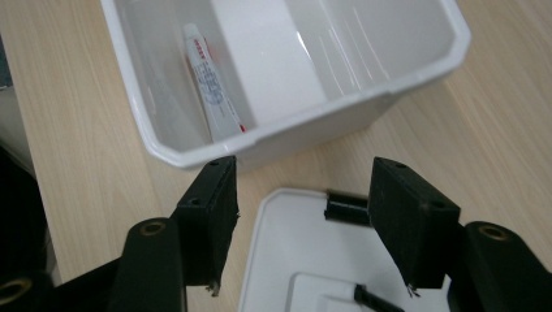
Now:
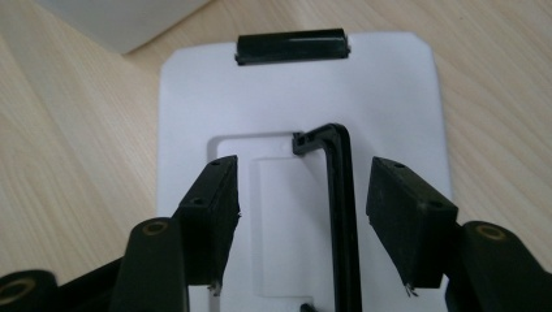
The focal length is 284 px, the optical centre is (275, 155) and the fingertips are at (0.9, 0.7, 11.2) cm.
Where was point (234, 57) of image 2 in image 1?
[324, 212]
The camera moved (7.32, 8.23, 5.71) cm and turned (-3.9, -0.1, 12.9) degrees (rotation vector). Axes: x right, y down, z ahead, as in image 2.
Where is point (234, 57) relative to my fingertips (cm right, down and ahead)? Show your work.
Match in image 1: (324, 212)
Lens distortion: small
Without the rotation = (324, 212) rotated by (3.9, 0.1, -12.9) degrees = (333, 180)
Disparity in y = 180 - 57 = 123 px
Pixels from centre = 180 - 155 = 25 px
Depth = (focal length * move down - pixels from centre * move ahead) / disparity = (284 * 8.23 - 25 * 5.71) / 123 = (2337.32 - 142.75) / 123 = 2194.57 / 123 = 17.8 cm
Right of the camera = (x - centre x) * depth / focal length = (234 - 275) * 17.8 / 284 = -2.6 cm
Down from the camera = (y - centre y) * depth / focal length = (57 - 155) * 17.8 / 284 = -6.1 cm
Offset = (right, down, depth) - fingertips = (-2.6, -6.1, 17.8) - (0.9, 0.7, 11.2) = (-3.5, -6.8, 6.6) cm
Is that point where the fingertips would close? no
